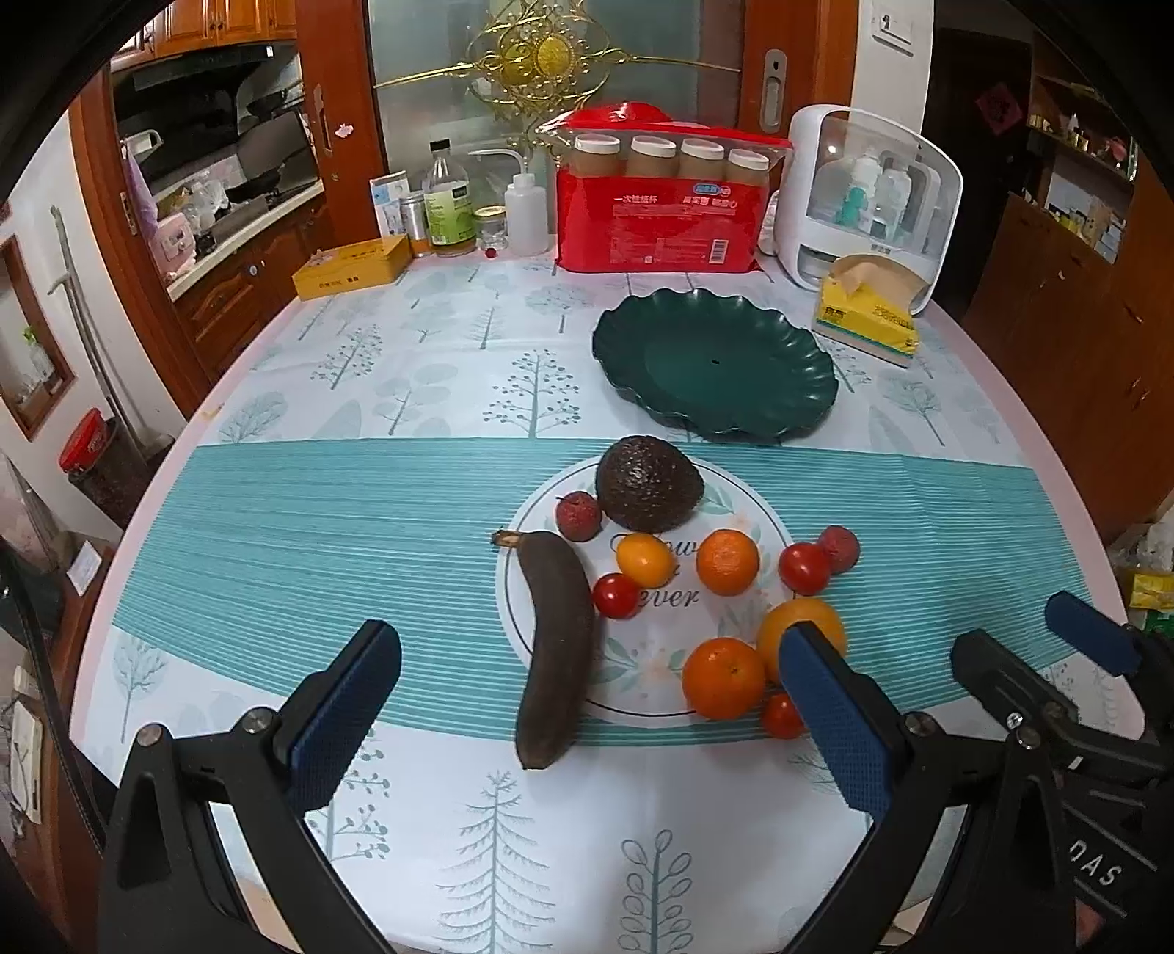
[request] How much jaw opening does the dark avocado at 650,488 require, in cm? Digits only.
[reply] 6.6
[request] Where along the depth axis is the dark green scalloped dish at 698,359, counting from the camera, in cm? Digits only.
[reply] 41.8
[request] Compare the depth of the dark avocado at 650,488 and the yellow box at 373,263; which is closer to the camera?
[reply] dark avocado
